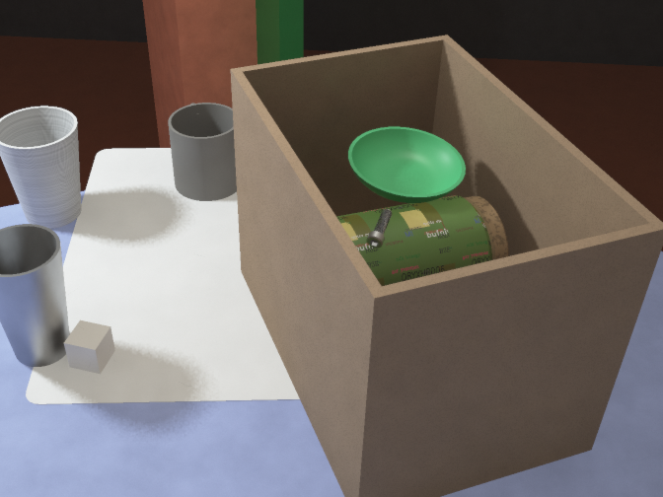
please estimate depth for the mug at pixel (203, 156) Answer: 88.7 cm.
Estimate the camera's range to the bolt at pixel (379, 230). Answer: 62.5 cm.
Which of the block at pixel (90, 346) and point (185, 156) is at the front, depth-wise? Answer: The block at pixel (90, 346).
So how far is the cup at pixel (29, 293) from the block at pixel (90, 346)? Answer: 7.3 cm.
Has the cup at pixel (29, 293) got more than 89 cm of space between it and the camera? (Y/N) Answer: N.
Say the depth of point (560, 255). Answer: 51.5 cm.
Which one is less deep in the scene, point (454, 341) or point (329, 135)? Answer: Point (454, 341).
